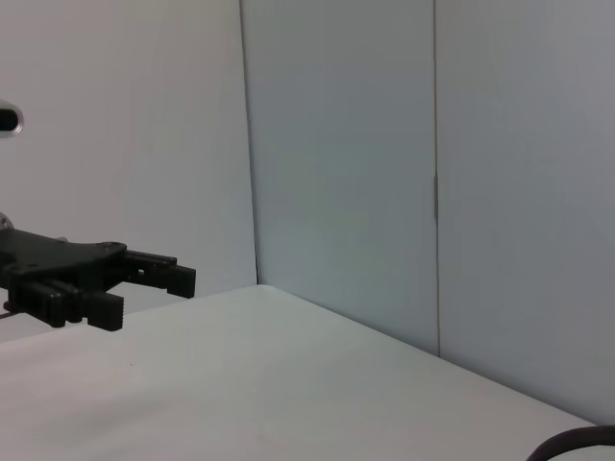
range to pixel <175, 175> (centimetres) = 84
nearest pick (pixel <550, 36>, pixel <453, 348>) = pixel <550, 36>
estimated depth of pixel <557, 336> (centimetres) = 53
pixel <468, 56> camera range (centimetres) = 55
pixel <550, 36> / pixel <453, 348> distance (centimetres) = 33
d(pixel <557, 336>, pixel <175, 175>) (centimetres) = 55
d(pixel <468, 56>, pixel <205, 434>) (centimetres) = 42
